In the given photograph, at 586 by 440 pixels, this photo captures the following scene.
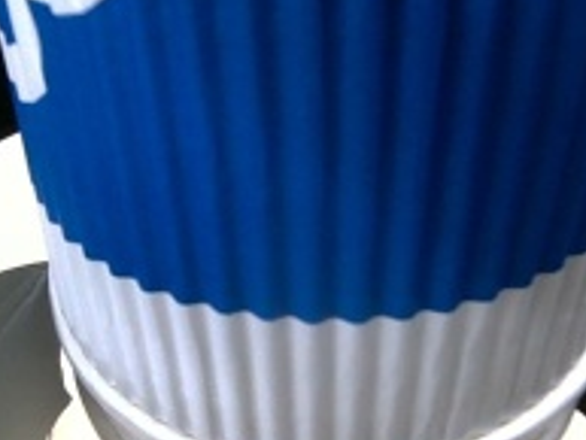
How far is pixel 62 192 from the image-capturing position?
0.171ft

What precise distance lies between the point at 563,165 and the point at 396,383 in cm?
2.1

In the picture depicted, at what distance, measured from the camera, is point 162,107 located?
0.042 meters

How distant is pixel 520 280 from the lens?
5.1cm

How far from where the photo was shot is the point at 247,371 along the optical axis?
0.171 feet

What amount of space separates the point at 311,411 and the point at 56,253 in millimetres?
27

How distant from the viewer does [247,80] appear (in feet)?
0.132

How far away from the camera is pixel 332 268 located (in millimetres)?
47

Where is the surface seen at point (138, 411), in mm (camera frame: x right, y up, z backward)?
(-14, -18, -60)

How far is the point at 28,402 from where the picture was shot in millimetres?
78

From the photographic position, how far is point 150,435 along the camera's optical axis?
0.060m

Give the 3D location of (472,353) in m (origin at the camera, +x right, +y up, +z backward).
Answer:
(0.014, -0.011, -0.053)

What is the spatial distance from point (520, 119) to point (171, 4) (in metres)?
0.023

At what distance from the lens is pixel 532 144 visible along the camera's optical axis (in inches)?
1.75

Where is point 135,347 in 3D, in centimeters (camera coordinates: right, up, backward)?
(-1.4, -1.1, -5.6)

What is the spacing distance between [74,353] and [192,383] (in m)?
0.017

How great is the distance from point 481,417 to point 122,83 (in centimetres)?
4.1
